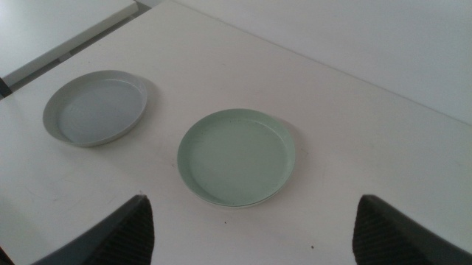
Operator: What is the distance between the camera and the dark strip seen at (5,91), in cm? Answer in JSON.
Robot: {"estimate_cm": 67.8}
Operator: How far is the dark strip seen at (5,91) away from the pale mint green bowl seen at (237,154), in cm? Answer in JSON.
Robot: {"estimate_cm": 50.1}
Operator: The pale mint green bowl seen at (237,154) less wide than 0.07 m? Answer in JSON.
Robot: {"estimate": false}
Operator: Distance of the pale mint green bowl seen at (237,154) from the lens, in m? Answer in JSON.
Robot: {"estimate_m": 0.546}
